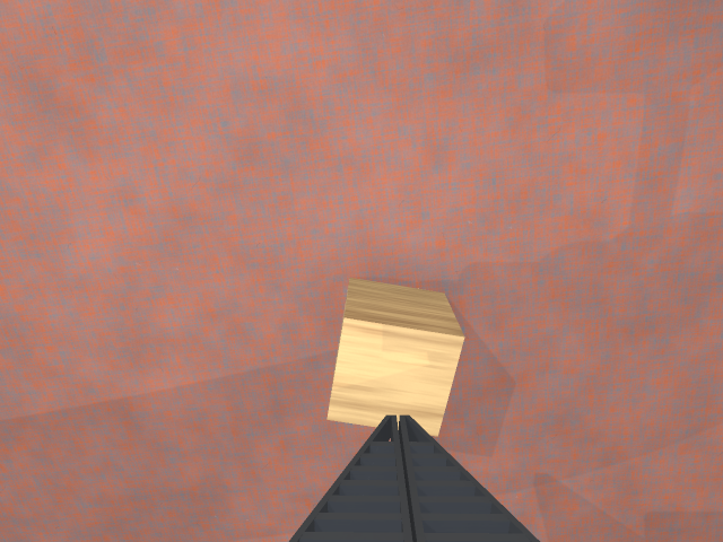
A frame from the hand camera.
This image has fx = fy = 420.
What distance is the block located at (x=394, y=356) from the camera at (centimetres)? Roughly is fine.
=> Looking through the camera, the block located at (x=394, y=356) is about 21 centimetres away.
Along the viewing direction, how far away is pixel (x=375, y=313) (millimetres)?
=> The z-distance from the camera to pixel (x=375, y=313) is 212 millimetres.
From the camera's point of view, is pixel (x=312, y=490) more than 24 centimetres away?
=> Yes
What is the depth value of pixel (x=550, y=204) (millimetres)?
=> In camera coordinates, pixel (x=550, y=204) has a depth of 241 millimetres.
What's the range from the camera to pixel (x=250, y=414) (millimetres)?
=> Relative to the camera, pixel (x=250, y=414) sits at a depth of 289 millimetres.
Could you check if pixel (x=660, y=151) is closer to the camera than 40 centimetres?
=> Yes
